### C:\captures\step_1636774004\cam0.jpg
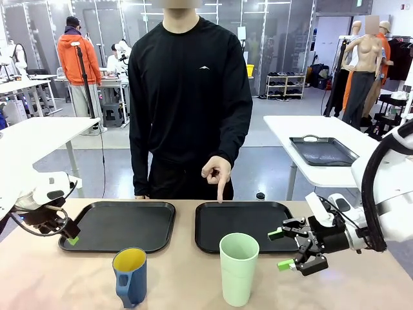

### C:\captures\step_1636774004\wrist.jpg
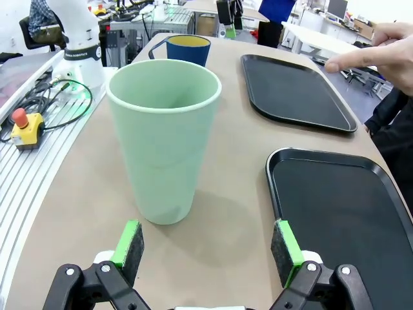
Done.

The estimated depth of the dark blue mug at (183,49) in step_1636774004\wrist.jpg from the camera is 35.2 cm.
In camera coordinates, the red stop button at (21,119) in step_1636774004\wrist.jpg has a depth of 42.9 cm.
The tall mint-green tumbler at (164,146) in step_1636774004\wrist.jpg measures 7.3 cm across.
